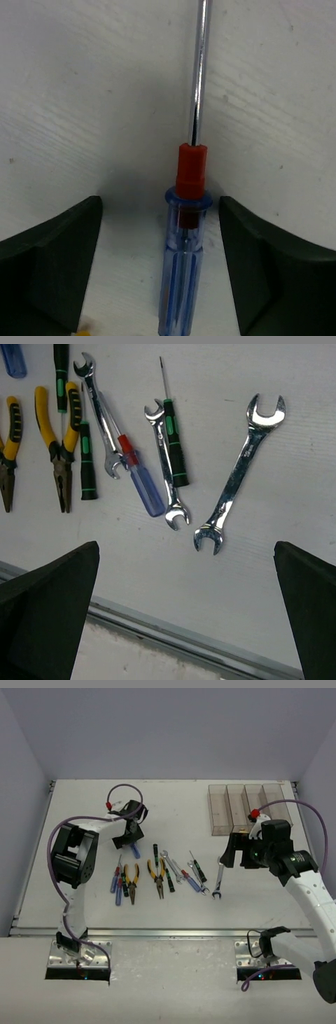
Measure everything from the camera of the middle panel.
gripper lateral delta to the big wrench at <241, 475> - 0.059 m to the right
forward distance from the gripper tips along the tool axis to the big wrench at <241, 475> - 0.146 m
